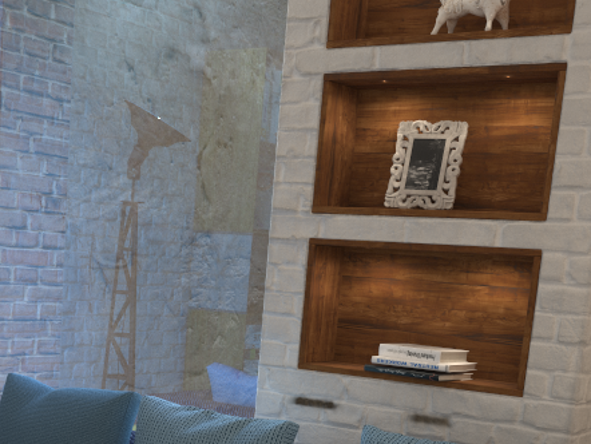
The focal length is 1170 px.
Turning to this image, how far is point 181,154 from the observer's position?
4.06 metres

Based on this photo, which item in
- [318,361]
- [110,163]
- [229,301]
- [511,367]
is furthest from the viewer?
[110,163]

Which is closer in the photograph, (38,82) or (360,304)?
(360,304)

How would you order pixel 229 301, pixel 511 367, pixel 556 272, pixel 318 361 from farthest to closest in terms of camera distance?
pixel 229 301 > pixel 318 361 > pixel 511 367 > pixel 556 272

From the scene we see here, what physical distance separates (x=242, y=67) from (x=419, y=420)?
4.42ft

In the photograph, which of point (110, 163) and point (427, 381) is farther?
point (110, 163)

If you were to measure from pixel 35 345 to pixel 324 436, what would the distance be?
1474 millimetres

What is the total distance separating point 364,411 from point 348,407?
0.05 m

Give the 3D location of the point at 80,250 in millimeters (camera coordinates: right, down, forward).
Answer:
(-772, 94, 4282)

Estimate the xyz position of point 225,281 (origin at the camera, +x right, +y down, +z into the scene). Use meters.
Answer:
(-0.23, 0.19, 3.93)

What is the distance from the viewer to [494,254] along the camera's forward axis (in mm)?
3276

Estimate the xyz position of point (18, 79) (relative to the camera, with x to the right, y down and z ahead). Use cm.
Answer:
(-102, -52, 449)

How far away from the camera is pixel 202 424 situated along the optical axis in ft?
10.5

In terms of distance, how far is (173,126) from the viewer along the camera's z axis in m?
4.08

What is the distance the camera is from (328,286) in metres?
3.52

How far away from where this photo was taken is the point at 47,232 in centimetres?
437

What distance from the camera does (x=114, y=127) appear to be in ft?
13.9

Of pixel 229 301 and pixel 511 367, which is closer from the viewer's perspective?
pixel 511 367

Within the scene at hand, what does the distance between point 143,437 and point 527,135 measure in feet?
4.27

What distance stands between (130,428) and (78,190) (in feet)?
3.92

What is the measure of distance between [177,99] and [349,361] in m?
1.12

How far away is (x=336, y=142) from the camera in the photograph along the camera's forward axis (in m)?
3.51

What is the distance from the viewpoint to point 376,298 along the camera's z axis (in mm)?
3516
